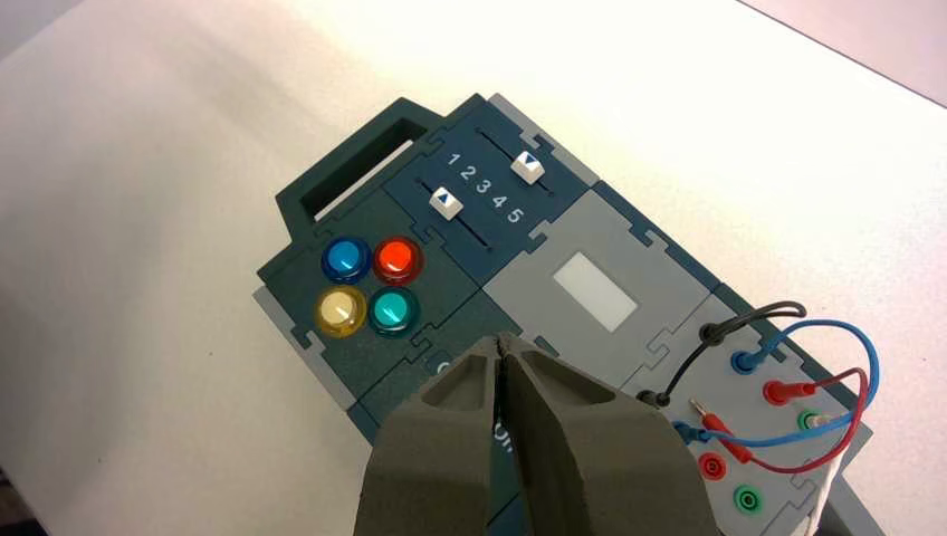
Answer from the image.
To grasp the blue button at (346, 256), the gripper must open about 3 centimeters.
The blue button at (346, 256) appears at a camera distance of 30 centimeters.
